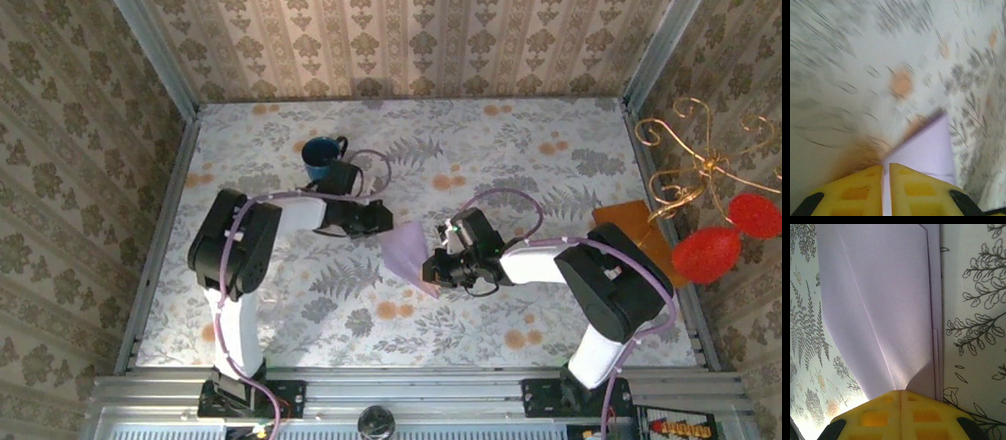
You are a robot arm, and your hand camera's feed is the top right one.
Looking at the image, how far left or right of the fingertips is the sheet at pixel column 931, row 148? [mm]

32 right

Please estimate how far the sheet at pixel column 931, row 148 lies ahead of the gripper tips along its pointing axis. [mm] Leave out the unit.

29

